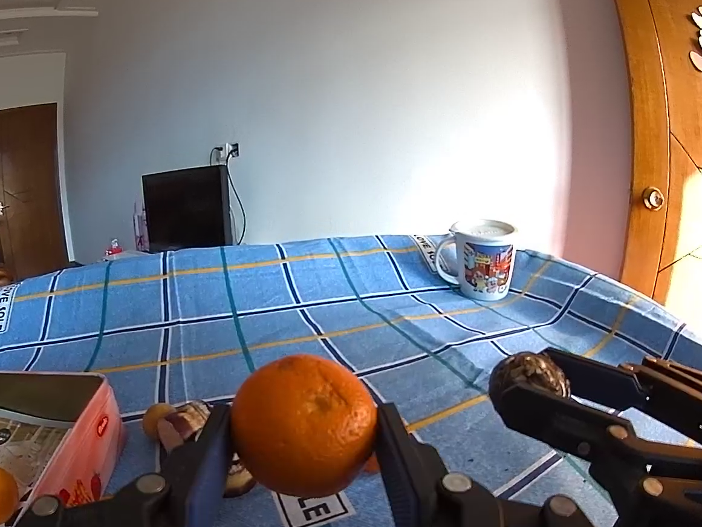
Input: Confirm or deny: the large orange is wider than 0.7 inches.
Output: Yes.
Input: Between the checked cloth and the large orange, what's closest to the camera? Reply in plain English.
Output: The large orange.
